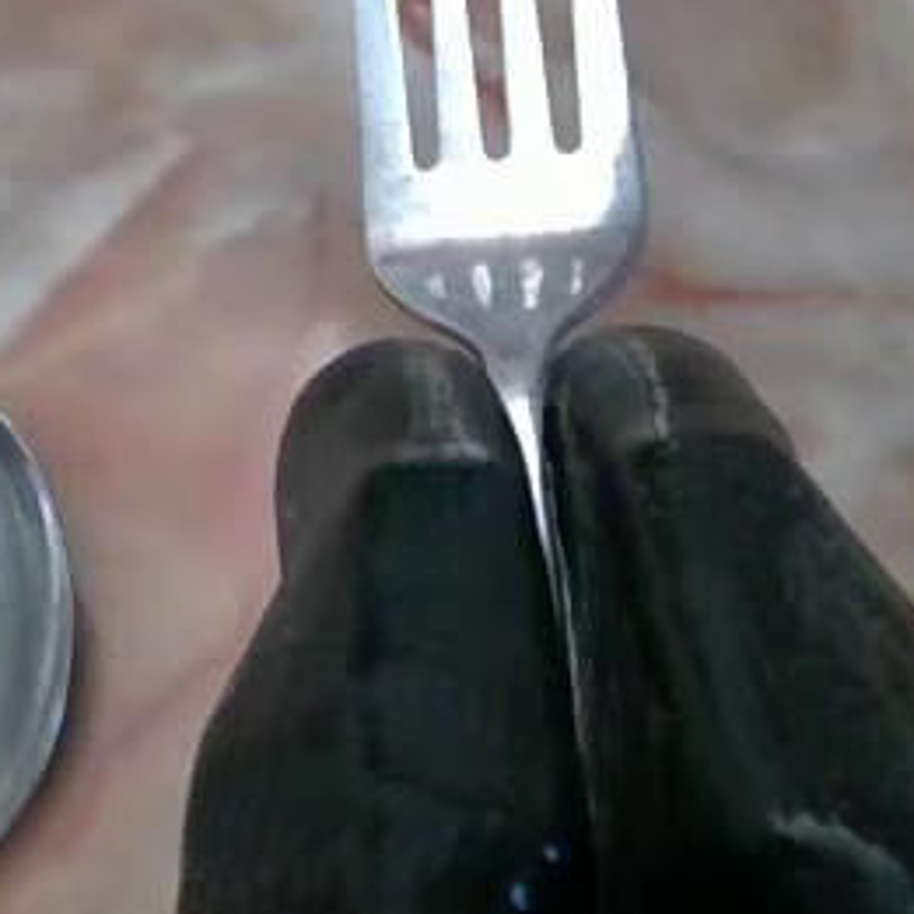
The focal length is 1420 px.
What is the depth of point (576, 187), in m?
0.118
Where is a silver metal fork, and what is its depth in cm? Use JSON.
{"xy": [513, 243], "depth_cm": 11.7}
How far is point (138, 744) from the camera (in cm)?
15.8
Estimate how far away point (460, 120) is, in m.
0.127
